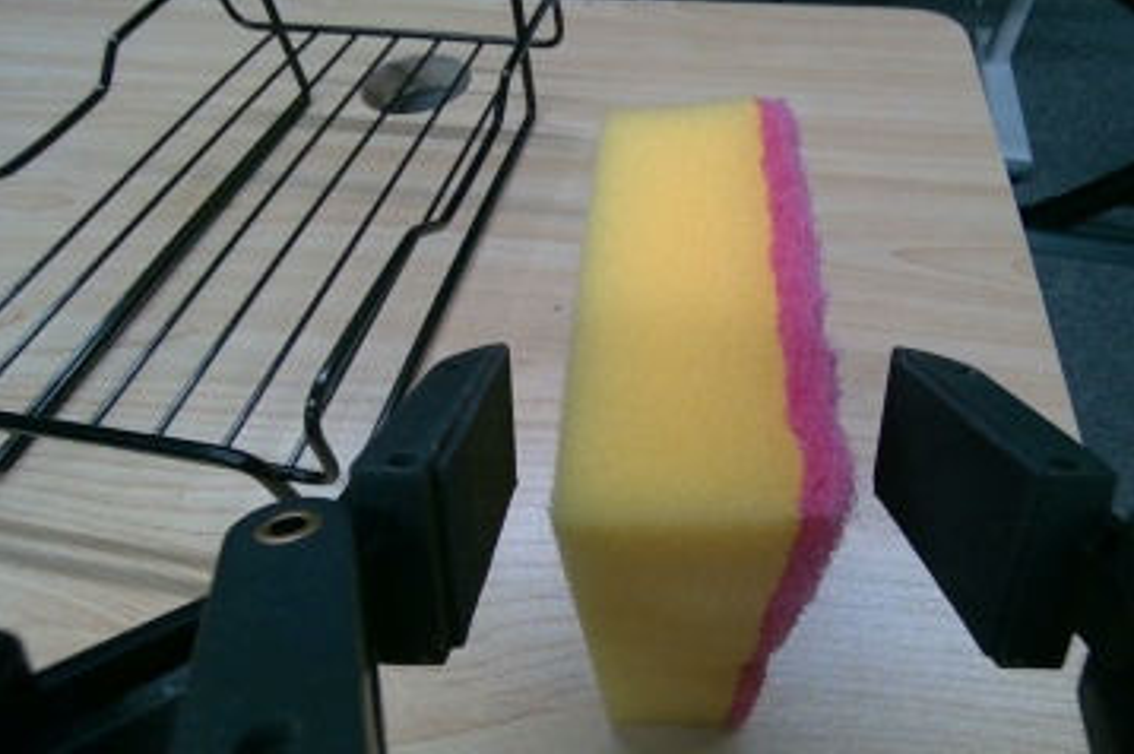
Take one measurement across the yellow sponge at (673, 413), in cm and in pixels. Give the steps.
Real span ~ 2.8 cm
Endpoints: (565, 413), (837, 413)
Span in pixels = 837 - 565 = 272 px
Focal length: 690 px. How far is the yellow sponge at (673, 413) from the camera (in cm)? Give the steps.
Depth = focal length * real span / span in pixels = 690 * 2.8 / 272 = 7.1 cm
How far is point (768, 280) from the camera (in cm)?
8.2
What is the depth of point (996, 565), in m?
0.076
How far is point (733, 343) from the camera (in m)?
0.077
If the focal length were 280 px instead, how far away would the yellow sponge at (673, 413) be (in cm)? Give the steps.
Depth = focal length * real span / span in pixels = 280 * 2.8 / 272 = 2.9 cm
